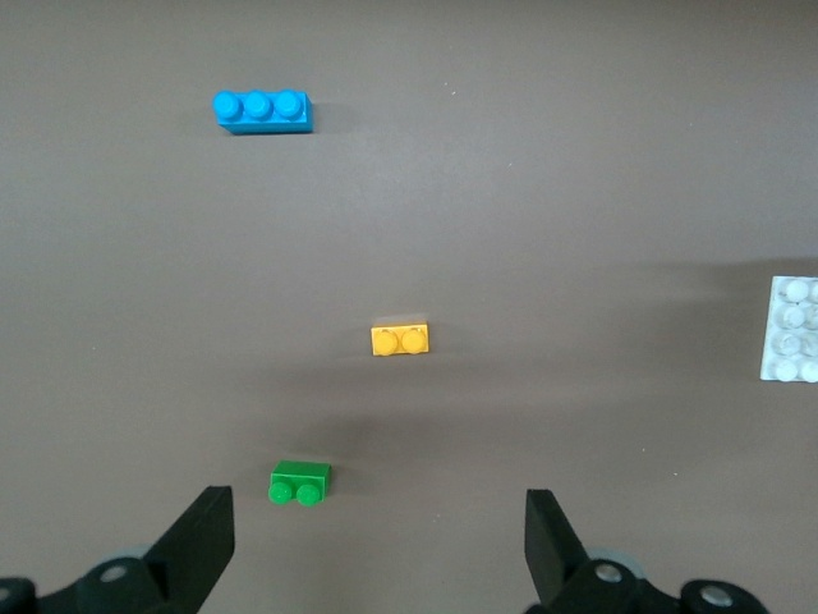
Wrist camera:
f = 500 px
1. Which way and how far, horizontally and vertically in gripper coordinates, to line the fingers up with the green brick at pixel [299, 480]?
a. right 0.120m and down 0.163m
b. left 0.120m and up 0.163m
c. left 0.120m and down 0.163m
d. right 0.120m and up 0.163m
c.
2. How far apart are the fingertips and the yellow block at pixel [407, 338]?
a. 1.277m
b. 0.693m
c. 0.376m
c.
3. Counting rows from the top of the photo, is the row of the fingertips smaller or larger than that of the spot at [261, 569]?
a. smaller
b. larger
a.
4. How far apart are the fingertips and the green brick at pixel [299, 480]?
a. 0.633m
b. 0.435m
b.
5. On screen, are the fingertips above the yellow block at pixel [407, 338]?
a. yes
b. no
b.
